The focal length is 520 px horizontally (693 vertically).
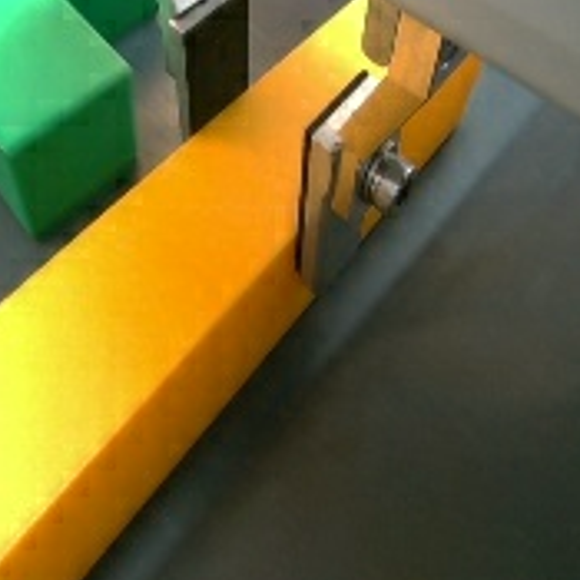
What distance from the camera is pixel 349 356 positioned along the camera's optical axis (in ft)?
0.527

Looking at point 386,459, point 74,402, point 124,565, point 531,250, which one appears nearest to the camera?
point 74,402

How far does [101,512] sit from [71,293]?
3.6 centimetres

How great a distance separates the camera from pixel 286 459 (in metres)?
0.143

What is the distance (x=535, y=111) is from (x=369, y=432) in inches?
5.40

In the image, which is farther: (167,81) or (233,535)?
(167,81)

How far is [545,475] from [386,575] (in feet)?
0.174

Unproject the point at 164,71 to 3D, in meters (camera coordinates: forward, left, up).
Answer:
(0.209, 0.052, 0.067)

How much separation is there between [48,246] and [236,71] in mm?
76

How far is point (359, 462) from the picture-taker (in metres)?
0.146

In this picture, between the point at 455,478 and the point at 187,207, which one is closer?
the point at 187,207

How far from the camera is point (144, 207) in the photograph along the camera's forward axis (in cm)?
12.4

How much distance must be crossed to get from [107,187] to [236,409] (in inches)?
3.11

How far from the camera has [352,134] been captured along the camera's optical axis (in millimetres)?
107

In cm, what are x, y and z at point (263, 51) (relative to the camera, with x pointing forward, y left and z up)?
(22.2, 1.2, 7.6)

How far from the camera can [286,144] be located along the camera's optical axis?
0.455ft

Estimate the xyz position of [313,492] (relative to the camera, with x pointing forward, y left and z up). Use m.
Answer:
(0.140, -0.006, -0.041)

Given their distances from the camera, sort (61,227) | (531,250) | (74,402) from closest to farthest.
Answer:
(74,402), (61,227), (531,250)

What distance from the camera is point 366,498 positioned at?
14.2cm

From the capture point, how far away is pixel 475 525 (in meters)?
0.143

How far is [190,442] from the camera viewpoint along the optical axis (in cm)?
13.4

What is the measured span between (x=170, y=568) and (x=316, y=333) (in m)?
0.068

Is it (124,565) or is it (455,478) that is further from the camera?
(455,478)
